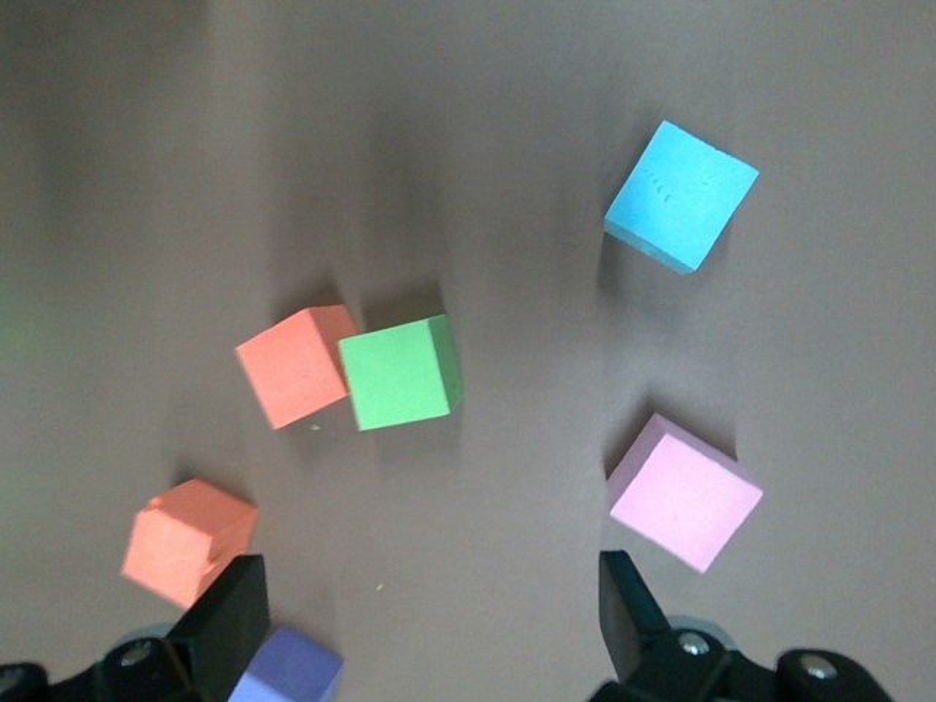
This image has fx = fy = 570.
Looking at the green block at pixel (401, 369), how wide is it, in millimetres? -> ~75 mm
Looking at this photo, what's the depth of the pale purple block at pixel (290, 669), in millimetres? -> ~415 mm
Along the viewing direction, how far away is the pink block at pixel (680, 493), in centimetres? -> ~31.9 cm
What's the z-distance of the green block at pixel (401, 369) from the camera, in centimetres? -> ~34.8 cm
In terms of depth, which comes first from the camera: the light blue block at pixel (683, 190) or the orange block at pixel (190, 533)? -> the light blue block
